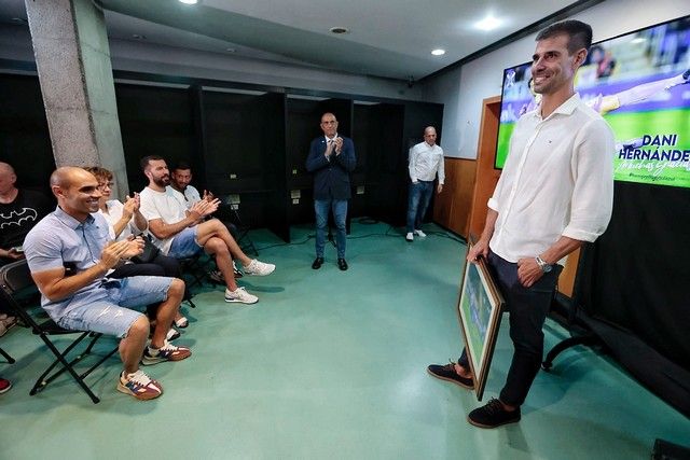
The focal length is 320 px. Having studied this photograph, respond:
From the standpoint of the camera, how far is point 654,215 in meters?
1.79

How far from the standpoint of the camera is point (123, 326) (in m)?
1.64

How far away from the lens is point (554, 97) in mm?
1213

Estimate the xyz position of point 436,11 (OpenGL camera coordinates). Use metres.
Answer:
(0.84, 2.02, -2.92)

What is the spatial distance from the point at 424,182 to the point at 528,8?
2270mm

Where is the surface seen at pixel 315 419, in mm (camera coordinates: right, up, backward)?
(-154, -985, -1645)

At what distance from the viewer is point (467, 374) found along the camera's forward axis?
188cm

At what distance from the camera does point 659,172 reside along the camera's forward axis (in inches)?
81.4

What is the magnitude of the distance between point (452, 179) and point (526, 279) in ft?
13.8

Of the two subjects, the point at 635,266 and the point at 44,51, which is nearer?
the point at 635,266

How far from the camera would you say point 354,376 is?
1946mm

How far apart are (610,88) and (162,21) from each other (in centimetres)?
422

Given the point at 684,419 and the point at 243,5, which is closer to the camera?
the point at 684,419

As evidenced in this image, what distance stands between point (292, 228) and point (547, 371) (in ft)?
12.8

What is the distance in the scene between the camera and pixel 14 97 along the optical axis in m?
3.21

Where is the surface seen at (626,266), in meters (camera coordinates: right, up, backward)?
(1.76, -0.23, -1.98)

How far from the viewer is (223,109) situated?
4297 millimetres

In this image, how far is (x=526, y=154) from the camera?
1.27 meters

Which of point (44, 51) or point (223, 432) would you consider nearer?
point (223, 432)

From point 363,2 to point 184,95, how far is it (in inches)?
99.1

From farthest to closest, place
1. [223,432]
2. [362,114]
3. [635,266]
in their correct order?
[362,114], [635,266], [223,432]

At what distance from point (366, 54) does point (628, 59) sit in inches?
119

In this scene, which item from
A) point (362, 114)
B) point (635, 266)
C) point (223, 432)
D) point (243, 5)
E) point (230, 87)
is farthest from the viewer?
point (362, 114)
